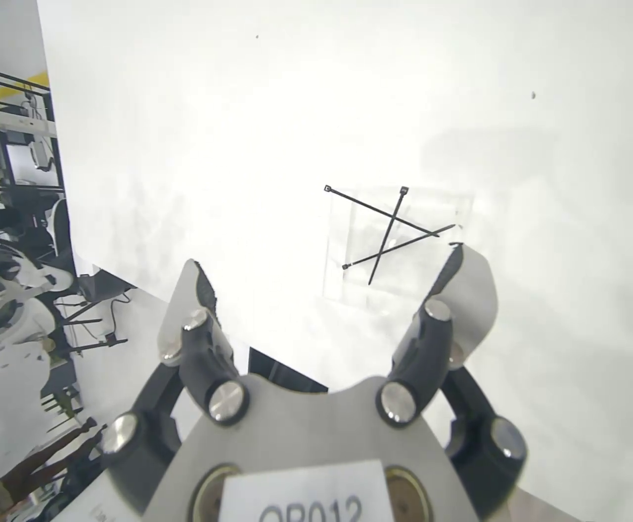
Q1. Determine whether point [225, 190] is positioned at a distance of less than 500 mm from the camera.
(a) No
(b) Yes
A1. b

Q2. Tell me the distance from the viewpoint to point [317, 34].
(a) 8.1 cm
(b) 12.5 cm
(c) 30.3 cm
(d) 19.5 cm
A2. d

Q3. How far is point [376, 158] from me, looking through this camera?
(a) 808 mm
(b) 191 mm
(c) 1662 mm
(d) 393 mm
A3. b

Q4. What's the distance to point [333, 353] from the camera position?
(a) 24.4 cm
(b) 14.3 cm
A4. a

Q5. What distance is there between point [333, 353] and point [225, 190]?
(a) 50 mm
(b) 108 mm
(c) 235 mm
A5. c

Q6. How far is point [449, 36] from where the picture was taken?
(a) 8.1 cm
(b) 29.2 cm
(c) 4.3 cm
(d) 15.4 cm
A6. d

